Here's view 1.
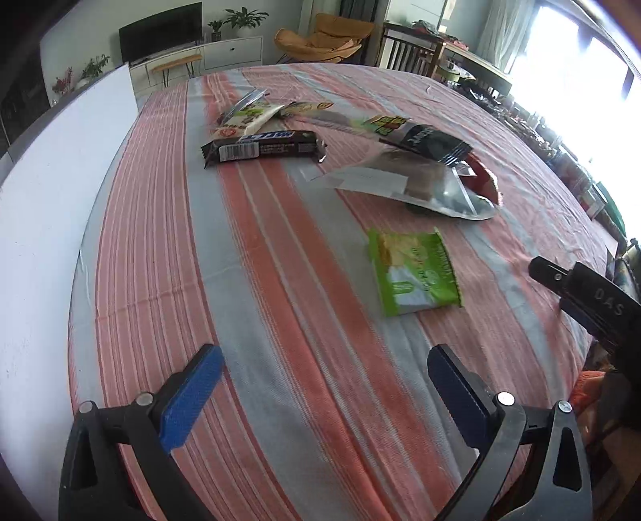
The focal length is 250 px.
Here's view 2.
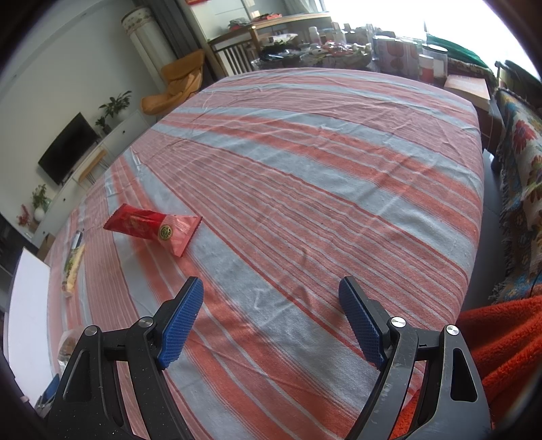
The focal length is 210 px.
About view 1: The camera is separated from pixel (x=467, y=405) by 6.7 cm.
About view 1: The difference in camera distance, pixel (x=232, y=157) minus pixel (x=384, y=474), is 8.7 cm.
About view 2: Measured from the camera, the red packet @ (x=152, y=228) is 16.6 cm away.
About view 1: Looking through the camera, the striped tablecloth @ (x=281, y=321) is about 12.2 cm away.
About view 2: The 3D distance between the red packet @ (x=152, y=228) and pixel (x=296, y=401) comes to 17.3 cm.
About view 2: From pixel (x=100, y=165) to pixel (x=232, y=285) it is 279.5 cm.
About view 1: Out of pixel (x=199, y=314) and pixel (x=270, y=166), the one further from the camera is pixel (x=270, y=166).
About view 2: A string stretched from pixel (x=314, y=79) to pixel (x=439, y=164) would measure 29.7 cm.
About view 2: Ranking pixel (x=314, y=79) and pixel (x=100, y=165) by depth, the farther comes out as pixel (x=100, y=165).
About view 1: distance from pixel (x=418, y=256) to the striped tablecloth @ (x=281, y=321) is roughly 8.8 cm
